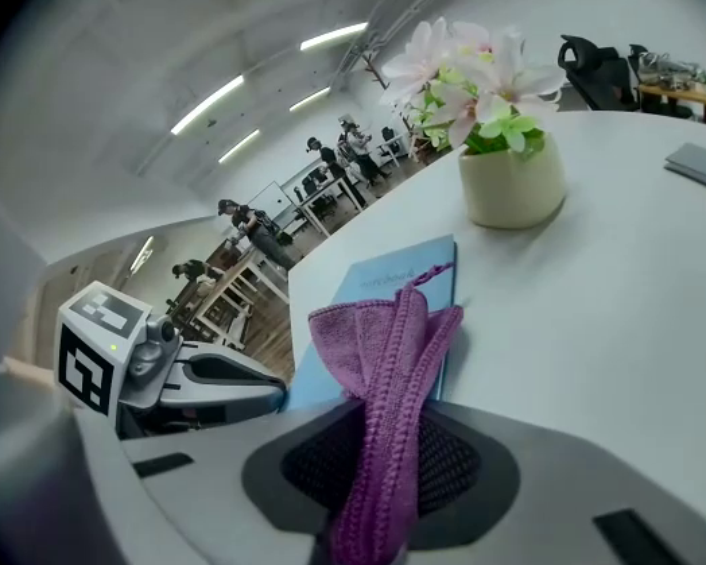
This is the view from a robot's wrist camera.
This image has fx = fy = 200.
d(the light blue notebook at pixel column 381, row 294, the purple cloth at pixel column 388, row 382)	120 millimeters
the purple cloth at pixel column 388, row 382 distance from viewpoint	89 millimeters
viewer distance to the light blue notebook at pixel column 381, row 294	203 millimeters
